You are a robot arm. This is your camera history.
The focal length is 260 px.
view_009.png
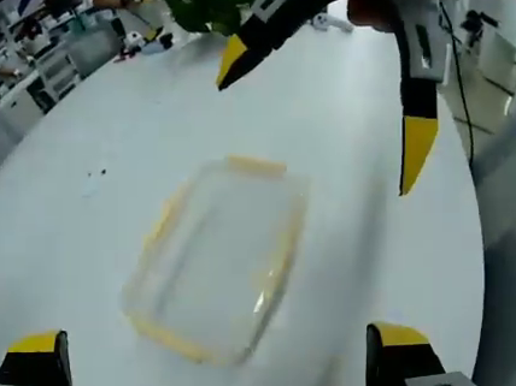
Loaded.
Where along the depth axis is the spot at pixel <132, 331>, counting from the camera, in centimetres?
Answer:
21.8cm.
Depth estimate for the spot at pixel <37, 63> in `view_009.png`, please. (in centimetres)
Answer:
154.4cm.
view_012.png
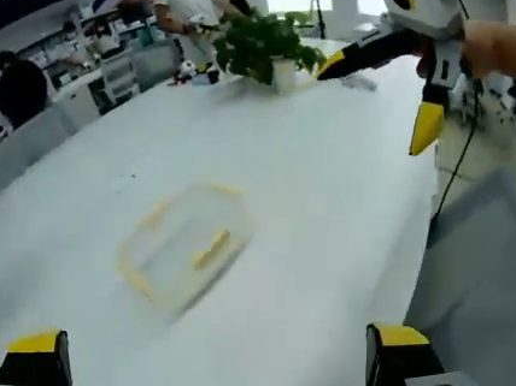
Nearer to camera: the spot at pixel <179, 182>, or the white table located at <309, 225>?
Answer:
The white table located at <309, 225>.
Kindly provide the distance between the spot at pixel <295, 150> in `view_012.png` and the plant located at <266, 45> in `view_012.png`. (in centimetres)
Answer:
39.8cm.
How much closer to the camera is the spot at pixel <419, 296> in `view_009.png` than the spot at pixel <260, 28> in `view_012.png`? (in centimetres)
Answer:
48.4cm.
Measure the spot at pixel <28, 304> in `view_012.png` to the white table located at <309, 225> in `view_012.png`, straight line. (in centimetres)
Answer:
52.2cm.
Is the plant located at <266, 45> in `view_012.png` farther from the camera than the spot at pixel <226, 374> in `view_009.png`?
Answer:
Yep.
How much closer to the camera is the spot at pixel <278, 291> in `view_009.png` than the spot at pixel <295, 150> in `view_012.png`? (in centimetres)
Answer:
30.8cm.
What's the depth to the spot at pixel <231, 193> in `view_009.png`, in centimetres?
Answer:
32.1cm.
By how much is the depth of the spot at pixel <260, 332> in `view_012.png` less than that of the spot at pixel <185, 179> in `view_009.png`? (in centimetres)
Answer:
7.3cm.
